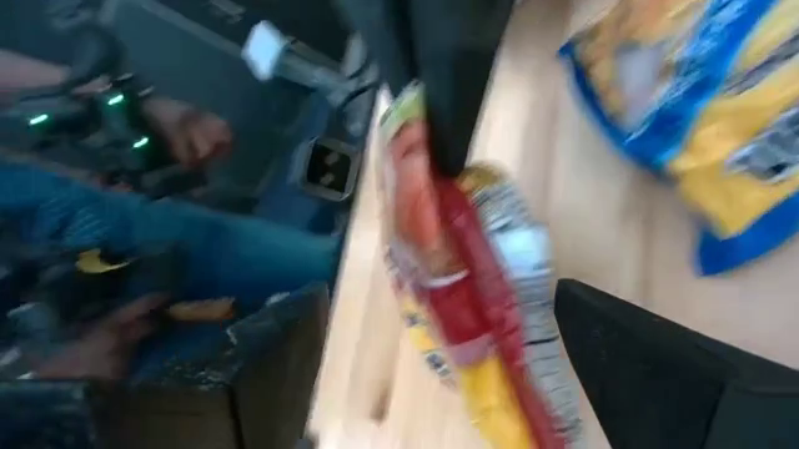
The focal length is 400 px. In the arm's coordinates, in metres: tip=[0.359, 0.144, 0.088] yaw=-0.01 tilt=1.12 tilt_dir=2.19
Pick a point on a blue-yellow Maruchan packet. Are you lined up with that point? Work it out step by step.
Blue-yellow Maruchan packet: pixel (687, 62)
Where the gripper would land if lowered vertically: (439, 295)
Gap right in the image ≈ 0.061 m
Gap up in the image ≈ 0.083 m
Image right, in the arm's axes = (cos(yaw), sin(yaw)) = (cos(-0.01), sin(-0.01)) = (1.000, -0.010)
Image up, in the arm's axes = (-sin(yaw), cos(yaw)) = (0.010, 1.000)
Move = gap right * image right + gap up * image up = 0.061 * (1.000, -0.010) + 0.083 * (0.010, 1.000) = (0.062, 0.082) m
Goal = tip + move = (0.359, 0.144) + (0.062, 0.082) = (0.421, 0.226) m
Distance to move = sqrt(0.062^2 + 0.082^2) = 0.103 m
Lined up (within 0.02 m)? 0.103 >= 0.02, so no
